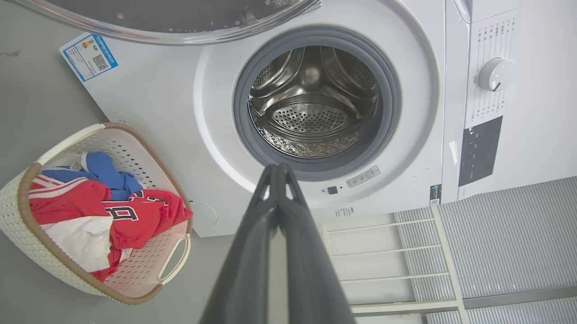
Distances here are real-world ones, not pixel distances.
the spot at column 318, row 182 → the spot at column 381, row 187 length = 6 in
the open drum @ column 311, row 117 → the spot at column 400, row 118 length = 7 in
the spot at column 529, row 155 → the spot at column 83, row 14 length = 32 in
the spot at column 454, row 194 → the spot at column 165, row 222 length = 27 in
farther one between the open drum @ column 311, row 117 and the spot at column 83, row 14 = the open drum @ column 311, row 117
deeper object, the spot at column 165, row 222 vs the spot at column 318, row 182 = the spot at column 318, row 182
